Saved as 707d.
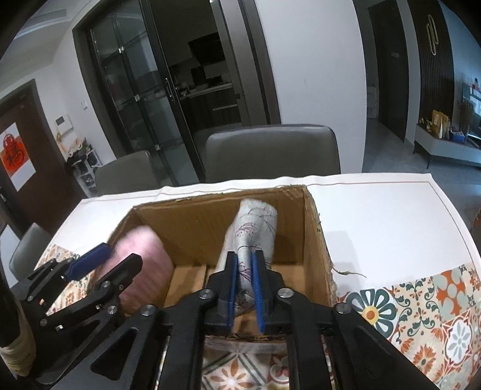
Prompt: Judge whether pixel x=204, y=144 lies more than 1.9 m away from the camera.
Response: yes

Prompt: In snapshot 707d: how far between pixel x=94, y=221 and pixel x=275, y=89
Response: It comes to 1.1 m.

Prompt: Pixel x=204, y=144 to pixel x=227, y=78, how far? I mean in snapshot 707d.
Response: Looks like 1.3 m.

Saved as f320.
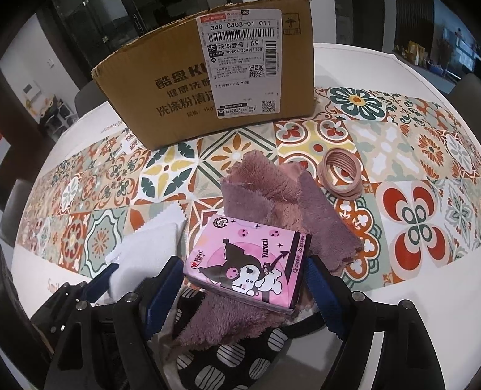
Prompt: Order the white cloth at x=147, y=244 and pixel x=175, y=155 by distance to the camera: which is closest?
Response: It looks like the white cloth at x=147, y=244 is nearer.

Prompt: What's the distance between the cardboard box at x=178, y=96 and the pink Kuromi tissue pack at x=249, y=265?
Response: About 0.2 m apart.

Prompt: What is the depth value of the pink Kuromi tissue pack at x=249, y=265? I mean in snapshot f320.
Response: The camera is 0.1 m from the pink Kuromi tissue pack at x=249, y=265.

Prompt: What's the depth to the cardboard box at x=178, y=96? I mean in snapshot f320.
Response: About 0.2 m from the camera.

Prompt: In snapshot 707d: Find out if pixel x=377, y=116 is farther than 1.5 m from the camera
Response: yes

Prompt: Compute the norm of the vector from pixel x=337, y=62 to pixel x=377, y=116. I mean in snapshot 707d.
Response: It comes to 2.5 m.

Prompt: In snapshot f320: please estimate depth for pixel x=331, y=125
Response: Pixel x=331, y=125 sits about 0.2 m away.

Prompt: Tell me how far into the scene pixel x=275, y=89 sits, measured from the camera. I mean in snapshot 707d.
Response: I'd say 1.0 m.

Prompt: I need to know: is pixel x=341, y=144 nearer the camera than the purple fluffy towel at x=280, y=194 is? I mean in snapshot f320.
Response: no

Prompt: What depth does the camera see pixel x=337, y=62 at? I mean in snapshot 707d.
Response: 0.8 m or so.

